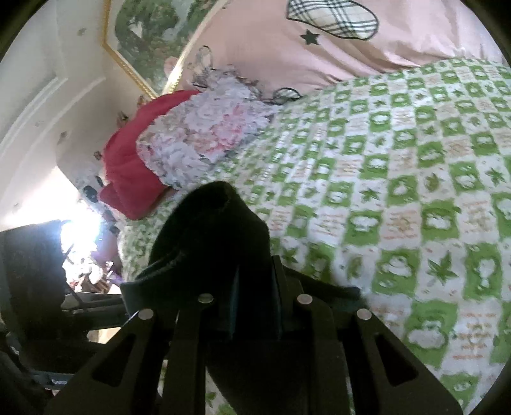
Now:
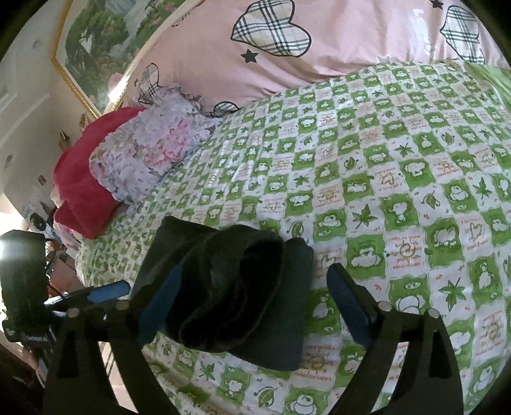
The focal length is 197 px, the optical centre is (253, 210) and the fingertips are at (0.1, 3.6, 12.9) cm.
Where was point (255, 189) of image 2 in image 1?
[311, 197]
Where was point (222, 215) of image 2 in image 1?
[269, 223]
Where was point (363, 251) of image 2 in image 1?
[428, 323]
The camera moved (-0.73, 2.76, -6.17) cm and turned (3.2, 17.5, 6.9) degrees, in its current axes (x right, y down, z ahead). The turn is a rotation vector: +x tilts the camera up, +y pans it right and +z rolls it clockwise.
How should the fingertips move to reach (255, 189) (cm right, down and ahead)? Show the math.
In image 1: (311, 197)
Lens distortion: small
Corrected for the turn = (311, 197) rotated by (-3.2, -17.5, -6.9) degrees = (248, 205)
Disparity in y = 205 − 189 = 16 px
Pixels from centre = 205 − 210 = -5 px
Depth = (focal length × move down − pixels from centre × move ahead) ÷ disparity = (197 × 2.76 − (-5) × (-6.17)) ÷ 16 = (543.72 − 30.85) ÷ 16 = 512.87 ÷ 16 = 32.1 cm
Right of the camera = (x − centre x) × depth ÷ focal length = (255 − 253) × 32.1 ÷ 197 = 0.3 cm
Down from the camera = (y − centre y) × depth ÷ focal length = (189 − 210) × 32.1 ÷ 197 = -3.4 cm
Offset = (right, down, depth) − fingertips = (0.3, -3.4, 32.1) − (0.1, 3.6, 12.9) = (0.2, -7.0, 19.2) cm
Would the fingertips close on that exact spot? no
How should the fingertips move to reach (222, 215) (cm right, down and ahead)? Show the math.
In image 1: (269, 223)
Lens distortion: small
Corrected for the turn = (269, 223) rotated by (-3.2, -17.5, -6.9) degrees = (210, 236)
Disparity in y = 236 − 215 = 21 px
Pixels from centre = 236 − 210 = 26 px
Depth = (focal length × move down − pixels from centre × move ahead) ÷ disparity = (197 × 2.76 − 26 × (-6.17)) ÷ 21 = (543.72 − (-160.42)) ÷ 21 = 704.14 ÷ 21 = 33.5 cm
Right of the camera = (x − centre x) × depth ÷ focal length = (222 − 253) × 33.5 ÷ 197 = -5.3 cm
Down from the camera = (y − centre y) × depth ÷ focal length = (215 − 210) × 33.5 ÷ 197 = 0.9 cm
Offset = (right, down, depth) − fingertips = (-5.3, 0.9, 33.5) − (0.1, 3.6, 12.9) = (-5.4, -2.7, 20.6) cm
Would the fingertips close on that exact spot? no
